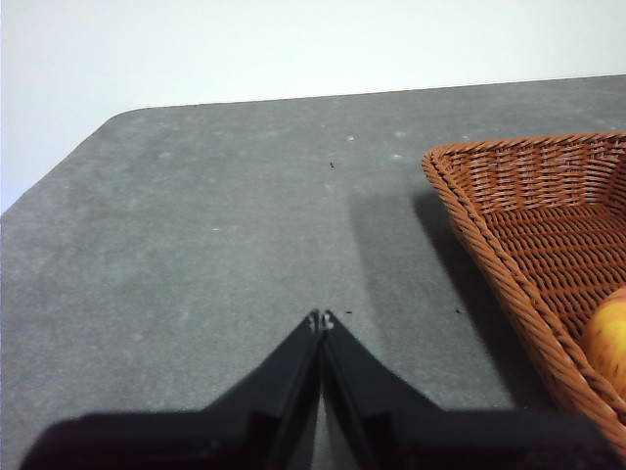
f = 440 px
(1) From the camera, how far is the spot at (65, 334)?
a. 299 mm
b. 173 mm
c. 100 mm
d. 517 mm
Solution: a.
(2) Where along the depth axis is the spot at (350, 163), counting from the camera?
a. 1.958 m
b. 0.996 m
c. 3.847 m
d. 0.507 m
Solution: d.
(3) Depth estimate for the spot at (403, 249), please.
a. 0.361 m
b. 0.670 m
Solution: a.
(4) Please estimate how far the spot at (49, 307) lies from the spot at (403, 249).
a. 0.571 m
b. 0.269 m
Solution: b.
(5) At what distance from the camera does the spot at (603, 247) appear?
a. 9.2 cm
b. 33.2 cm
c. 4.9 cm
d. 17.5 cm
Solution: b.
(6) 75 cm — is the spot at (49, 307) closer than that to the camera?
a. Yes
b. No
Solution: a.
